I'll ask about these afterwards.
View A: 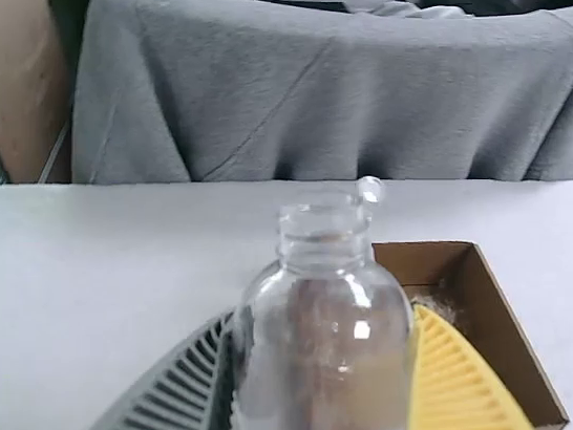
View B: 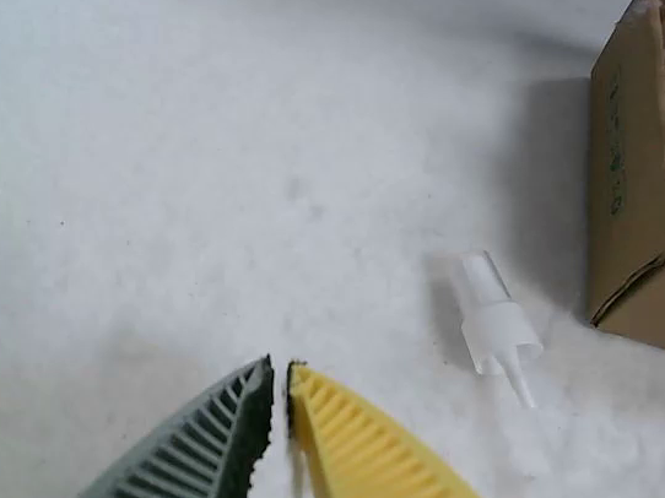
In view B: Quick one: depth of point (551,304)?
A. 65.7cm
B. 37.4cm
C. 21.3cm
C

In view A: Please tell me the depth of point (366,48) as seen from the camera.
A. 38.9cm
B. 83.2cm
A

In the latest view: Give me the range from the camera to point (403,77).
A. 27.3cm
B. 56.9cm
A

